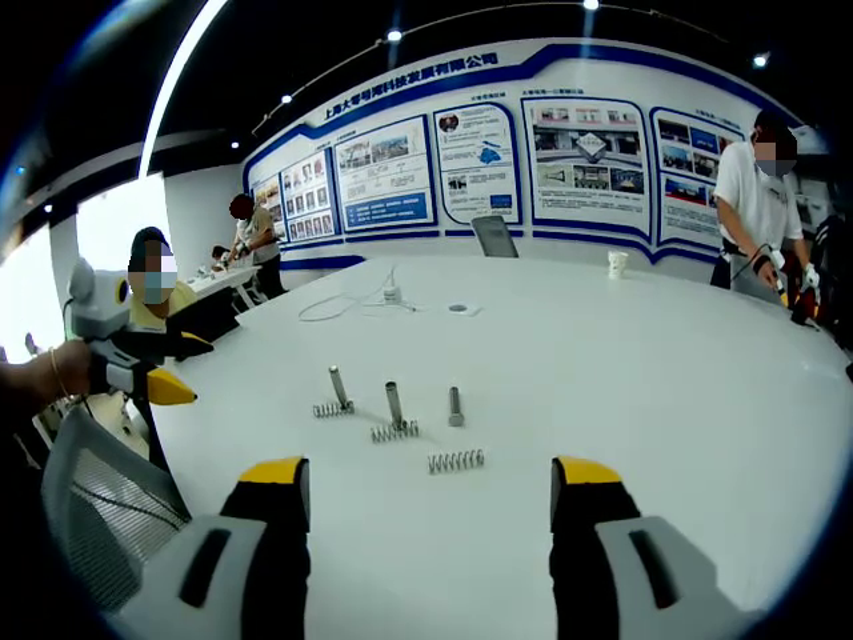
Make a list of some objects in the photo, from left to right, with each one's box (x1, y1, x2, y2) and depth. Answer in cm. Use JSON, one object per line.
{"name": "metal spring", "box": [313, 401, 355, 419], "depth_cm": 33.4}
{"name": "metal spring", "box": [371, 420, 420, 444], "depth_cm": 28.6}
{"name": "white power adapter", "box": [383, 272, 403, 305], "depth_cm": 66.1}
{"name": "metal bolt", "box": [385, 381, 404, 429], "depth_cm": 27.6}
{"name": "metal spring", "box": [428, 449, 485, 475], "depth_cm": 24.4}
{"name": "gray mesh chair", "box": [470, 216, 518, 259], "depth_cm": 144.9}
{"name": "white paper cup", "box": [608, 251, 629, 279], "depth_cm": 72.9}

